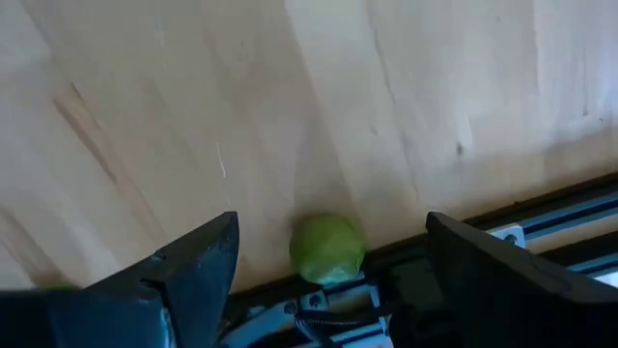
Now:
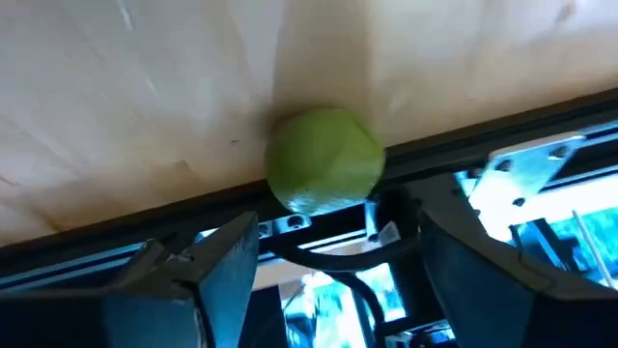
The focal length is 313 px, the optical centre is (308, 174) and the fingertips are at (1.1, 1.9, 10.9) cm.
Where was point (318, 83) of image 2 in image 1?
[320, 201]
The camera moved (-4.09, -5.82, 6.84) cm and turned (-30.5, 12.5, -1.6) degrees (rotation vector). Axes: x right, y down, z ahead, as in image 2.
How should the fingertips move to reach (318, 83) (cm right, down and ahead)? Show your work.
Match in image 1: (320, 201)
Lens distortion: small
With the camera's turn undone = (320, 201) rotated by (30.5, -12.5, 1.6) degrees = (249, 22)
Shift in x = 249 − 318 = -69 px
Pixels from centre = 249 − 308 = -59 px
Depth = (focal length × move right − pixels from centre × move ahead) ÷ shift = (313 × (-4.09) − (-59) × 6.84) ÷ (-69) = (-1280.17 − (-403.56)) ÷ (-69) = -876.61 ÷ (-69) = 12.7 cm
Right of the camera = (x − centre x) × depth ÷ focal length = (318 − 308) × 12.7 ÷ 313 = 0.4 cm
Down from the camera = (y − centre y) × depth ÷ focal length = (83 − 174) × 12.7 ÷ 313 = -3.7 cm
From the fingertips = (right, down, depth) − fingertips = (0.4, -3.7, 12.7) − (1.1, 1.9, 10.9) = (-0.7, -5.6, 1.8) cm
Is that point where the fingertips would close? no
